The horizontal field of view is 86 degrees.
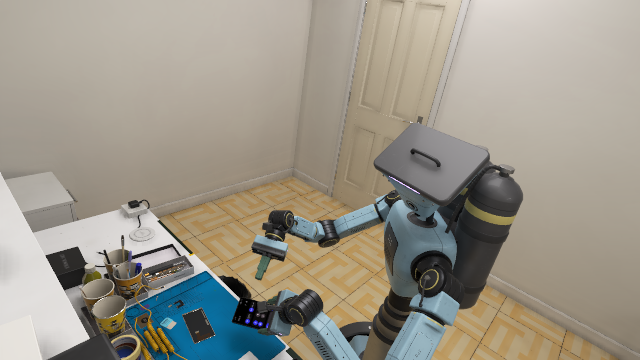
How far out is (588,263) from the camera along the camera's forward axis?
7.235 feet

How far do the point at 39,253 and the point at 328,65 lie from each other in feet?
9.561

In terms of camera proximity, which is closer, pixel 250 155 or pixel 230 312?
pixel 230 312

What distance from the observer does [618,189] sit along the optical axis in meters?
2.018

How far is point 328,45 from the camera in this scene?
3179mm

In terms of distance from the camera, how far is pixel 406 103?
279.9 centimetres

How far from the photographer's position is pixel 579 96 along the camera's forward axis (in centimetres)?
203.9

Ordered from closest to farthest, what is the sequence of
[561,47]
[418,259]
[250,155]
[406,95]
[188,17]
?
[418,259], [561,47], [188,17], [406,95], [250,155]

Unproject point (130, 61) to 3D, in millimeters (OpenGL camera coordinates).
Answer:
(-1244, 778, -2268)

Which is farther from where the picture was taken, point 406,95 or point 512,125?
point 406,95

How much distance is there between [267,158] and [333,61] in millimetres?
1156

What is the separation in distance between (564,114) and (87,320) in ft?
8.444

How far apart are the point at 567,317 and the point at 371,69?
7.637 feet

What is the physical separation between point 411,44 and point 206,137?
1.817 metres

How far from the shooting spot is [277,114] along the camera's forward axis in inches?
134.49

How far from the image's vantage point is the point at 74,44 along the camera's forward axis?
6.616 ft

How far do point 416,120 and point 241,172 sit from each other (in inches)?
66.89

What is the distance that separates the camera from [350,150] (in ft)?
10.839

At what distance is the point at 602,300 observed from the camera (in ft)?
7.221

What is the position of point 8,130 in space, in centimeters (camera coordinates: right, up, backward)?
(-175.8, 27.9, -195.0)

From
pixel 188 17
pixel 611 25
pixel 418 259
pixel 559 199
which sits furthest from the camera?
pixel 188 17

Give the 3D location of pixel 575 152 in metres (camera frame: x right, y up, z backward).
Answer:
(1.564, 0.168, -2.115)
